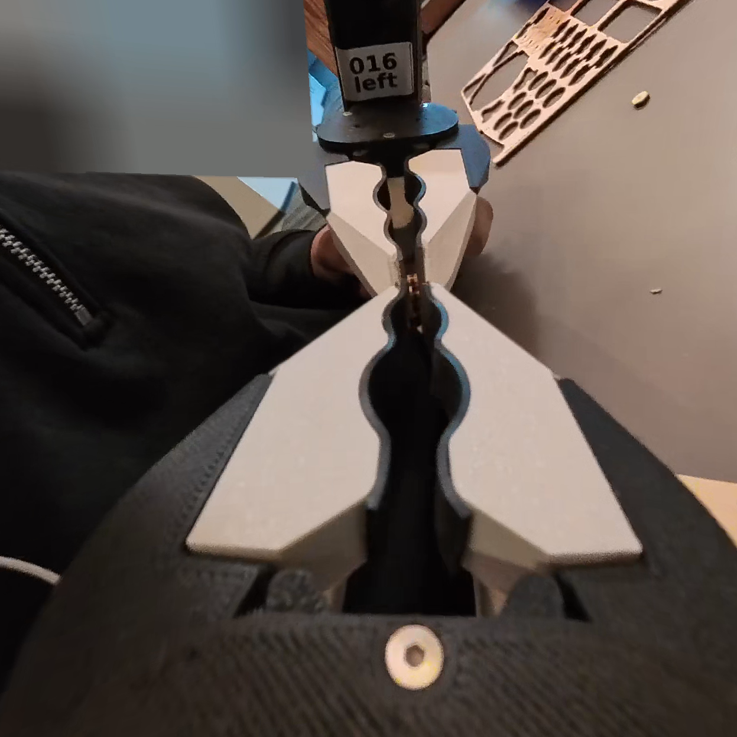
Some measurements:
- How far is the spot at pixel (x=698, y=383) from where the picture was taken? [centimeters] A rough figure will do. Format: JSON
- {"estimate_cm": 15}
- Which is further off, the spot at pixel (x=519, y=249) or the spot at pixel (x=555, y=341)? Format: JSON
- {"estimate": "spot at pixel (x=519, y=249)"}
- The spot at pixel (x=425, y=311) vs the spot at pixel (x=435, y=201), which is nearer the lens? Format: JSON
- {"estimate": "spot at pixel (x=425, y=311)"}
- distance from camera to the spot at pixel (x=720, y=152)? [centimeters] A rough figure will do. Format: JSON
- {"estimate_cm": 18}
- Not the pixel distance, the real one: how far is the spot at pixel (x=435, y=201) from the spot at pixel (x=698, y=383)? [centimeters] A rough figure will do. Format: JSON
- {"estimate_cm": 11}
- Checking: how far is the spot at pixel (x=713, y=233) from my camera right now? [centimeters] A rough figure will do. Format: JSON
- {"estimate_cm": 16}
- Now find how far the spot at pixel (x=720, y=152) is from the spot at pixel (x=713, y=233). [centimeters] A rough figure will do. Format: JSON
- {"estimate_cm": 4}
